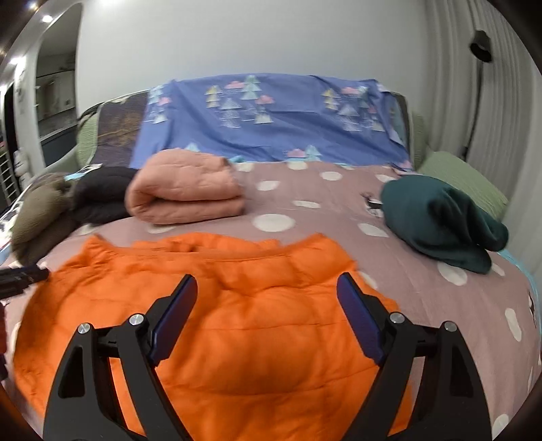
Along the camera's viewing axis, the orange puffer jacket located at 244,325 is 15.0 centimeters out.
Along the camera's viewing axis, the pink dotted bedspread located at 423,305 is 19.2 centimeters out.
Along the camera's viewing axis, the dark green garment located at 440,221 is 23.8 centimeters out.
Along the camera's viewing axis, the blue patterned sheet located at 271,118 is 92.2 centimeters out.
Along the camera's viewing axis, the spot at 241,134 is 93.3 centimeters out.
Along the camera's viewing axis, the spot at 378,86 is 85.6 centimeters out.
